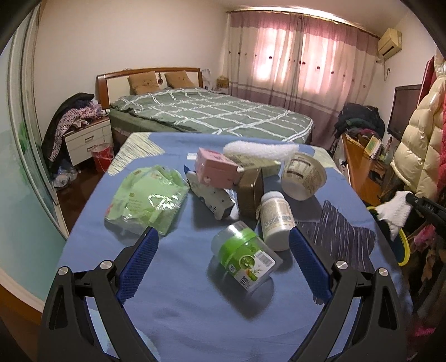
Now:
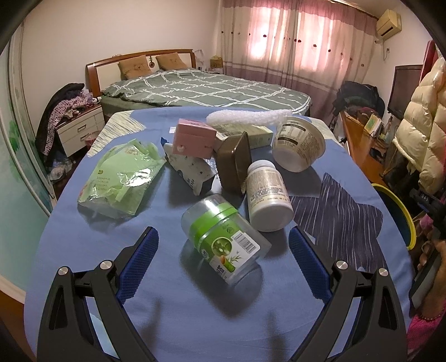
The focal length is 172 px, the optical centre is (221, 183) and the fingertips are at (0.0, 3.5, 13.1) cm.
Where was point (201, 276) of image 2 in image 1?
[225, 286]
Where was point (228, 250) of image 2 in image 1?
[251, 264]
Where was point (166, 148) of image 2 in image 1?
[189, 176]
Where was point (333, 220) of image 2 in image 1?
[331, 241]
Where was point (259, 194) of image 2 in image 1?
[272, 221]
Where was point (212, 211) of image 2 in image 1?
[238, 235]
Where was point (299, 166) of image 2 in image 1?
[303, 195]
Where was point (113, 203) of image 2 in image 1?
[146, 224]
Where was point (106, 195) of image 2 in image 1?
[139, 216]
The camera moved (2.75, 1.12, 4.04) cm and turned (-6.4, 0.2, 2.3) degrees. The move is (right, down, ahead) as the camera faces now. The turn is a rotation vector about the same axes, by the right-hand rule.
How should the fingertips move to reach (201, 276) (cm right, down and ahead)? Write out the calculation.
In image 1: (225, 286)
Lens distortion: too large to triangulate
Depth: about 14.6 cm
Right of the camera: about -1.9 cm
Down from the camera: about 8.9 cm
Offset = (right, down, depth) - fingertips = (-1.9, 8.9, 14.6) - (0.0, 3.5, 13.1) = (-1.9, 5.4, 1.5) cm
Is that point where the fingertips would close? no
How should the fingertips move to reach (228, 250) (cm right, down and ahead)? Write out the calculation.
In image 1: (251, 264)
Lens distortion: too large to triangulate
Depth: about 12.2 cm
Right of the camera: about 0.5 cm
Down from the camera: about 5.0 cm
Offset = (right, down, depth) - fingertips = (0.5, 5.0, 12.2) - (0.0, 3.5, 13.1) = (0.5, 1.5, -0.9) cm
Is that point where the fingertips would close? maybe
